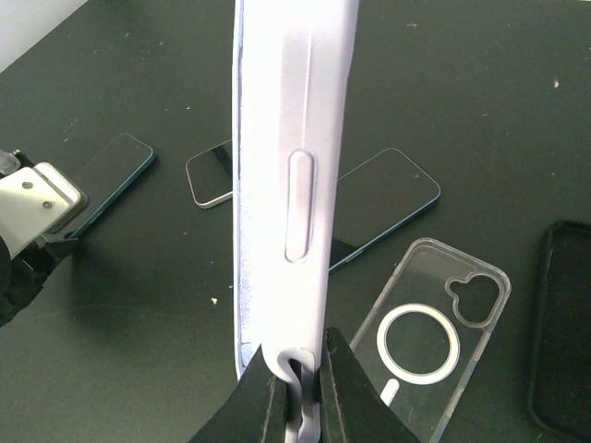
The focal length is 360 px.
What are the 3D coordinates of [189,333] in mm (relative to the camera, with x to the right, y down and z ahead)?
(-85, 92, 299)

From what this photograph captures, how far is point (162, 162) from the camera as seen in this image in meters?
0.410

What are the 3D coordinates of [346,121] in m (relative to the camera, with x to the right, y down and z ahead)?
(0.058, -0.107, 0.381)

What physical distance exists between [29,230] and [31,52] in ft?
1.812

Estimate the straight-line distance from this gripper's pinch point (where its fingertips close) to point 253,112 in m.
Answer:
0.071

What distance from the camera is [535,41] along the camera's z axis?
382 millimetres

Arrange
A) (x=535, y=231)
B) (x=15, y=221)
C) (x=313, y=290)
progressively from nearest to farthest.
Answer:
(x=313, y=290)
(x=15, y=221)
(x=535, y=231)

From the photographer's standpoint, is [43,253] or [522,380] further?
[43,253]

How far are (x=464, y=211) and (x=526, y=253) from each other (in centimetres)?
5.5

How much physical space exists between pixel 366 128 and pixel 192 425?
0.306 metres

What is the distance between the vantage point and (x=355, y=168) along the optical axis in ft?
1.140

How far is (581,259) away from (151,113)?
18.46 inches

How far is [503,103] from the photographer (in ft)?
1.145

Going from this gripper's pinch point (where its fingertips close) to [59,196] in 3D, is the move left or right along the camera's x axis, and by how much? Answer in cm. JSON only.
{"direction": "left", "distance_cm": 17.4}

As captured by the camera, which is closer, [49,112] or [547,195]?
[547,195]

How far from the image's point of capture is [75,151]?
0.456 m

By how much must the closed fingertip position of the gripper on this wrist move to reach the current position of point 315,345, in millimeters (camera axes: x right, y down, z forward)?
(2, -10, -28)

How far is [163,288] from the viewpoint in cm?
32.6

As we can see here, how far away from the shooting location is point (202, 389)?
0.898 ft

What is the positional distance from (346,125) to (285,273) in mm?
342

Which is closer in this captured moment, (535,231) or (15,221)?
(15,221)

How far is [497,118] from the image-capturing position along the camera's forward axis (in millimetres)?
342

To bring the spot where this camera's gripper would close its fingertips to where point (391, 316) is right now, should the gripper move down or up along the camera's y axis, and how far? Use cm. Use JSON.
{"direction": "down", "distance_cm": 3.7}

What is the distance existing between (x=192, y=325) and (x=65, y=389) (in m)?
0.118

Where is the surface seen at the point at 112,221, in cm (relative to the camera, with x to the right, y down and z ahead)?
(-19.1, -0.2, 38.2)

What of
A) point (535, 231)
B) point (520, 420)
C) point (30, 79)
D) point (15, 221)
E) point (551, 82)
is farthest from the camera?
point (30, 79)

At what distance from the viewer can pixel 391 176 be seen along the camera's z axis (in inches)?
12.89
